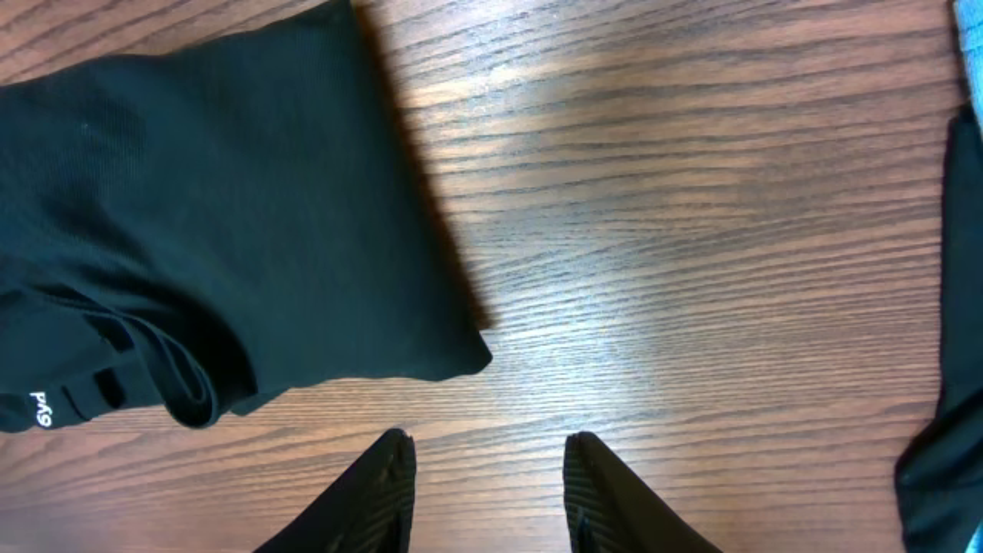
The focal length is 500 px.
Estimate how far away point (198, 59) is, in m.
0.177
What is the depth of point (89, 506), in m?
0.372
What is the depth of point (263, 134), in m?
0.181
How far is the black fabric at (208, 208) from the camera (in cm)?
22.7
